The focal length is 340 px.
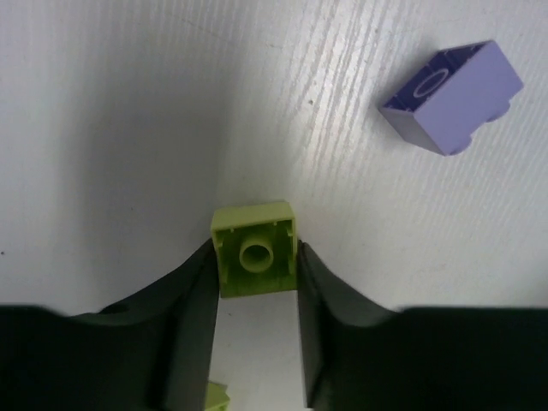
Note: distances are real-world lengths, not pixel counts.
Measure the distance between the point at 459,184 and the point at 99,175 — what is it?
153mm

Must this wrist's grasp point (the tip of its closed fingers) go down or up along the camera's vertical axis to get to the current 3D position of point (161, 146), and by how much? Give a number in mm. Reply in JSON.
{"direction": "up", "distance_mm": 42}

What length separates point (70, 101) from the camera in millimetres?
127

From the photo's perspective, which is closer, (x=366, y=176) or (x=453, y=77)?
(x=453, y=77)

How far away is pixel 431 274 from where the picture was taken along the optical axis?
16.2cm

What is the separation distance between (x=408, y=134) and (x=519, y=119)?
52 millimetres

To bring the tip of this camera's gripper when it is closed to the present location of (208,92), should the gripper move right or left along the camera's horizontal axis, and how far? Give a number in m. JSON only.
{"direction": "left", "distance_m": 0.019}

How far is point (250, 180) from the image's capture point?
0.462 ft

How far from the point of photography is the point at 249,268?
131 millimetres

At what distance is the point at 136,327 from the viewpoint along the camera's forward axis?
5.4cm

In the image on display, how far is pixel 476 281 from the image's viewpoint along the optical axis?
16.4 centimetres

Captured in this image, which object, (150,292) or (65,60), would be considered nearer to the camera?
(150,292)

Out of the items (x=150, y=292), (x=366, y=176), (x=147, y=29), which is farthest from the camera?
(x=366, y=176)

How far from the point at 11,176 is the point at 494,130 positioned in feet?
0.66

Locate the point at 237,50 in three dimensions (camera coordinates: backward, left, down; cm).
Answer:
(-12.3, 1.4, -5.9)

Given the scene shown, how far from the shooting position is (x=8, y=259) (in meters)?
0.15

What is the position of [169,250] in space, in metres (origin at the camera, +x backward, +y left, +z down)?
(-0.150, 0.047, 0.018)

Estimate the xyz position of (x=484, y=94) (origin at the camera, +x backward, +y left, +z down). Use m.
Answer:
(-0.104, -0.066, -0.036)

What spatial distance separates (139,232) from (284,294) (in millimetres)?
72

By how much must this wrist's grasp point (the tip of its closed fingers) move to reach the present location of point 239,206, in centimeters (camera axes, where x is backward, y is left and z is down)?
(0.6, 0.9, -1.8)

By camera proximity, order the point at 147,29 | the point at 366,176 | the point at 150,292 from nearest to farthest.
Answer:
the point at 150,292 < the point at 147,29 < the point at 366,176

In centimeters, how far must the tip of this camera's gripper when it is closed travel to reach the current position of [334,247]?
3.4

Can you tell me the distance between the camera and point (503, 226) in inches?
6.08

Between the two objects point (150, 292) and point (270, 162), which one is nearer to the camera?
point (150, 292)

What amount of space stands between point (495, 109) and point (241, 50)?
0.09 metres

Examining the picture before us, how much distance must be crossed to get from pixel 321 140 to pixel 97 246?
0.11m

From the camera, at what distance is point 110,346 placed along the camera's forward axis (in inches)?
1.87
